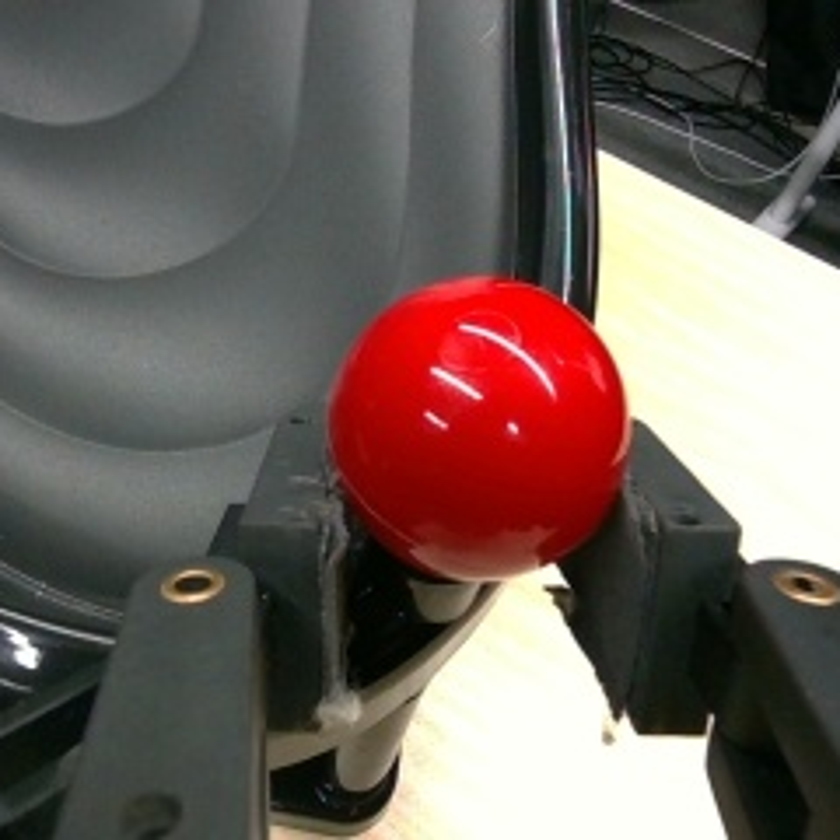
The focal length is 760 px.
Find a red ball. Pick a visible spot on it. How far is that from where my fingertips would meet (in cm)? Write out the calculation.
Where the fingertips would meet: pixel (451, 463), depth ≈ 11.2 cm
Red ball: pixel (477, 393), depth ≈ 7.7 cm
Ahead = object depth − fingertip depth = 7.7 − 11.2 = -3.5 cm
Right of the fingertips ≈ 0.0 cm
Down from the fingertips ≈ -0.9 cm
Total distance = √(ahead² + right² + down²) = √((-3.5)² + 0.0² + (-0.9)²) = 3.6 cm
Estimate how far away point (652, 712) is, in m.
0.080
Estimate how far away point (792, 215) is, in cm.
150.0
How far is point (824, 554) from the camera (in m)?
0.251
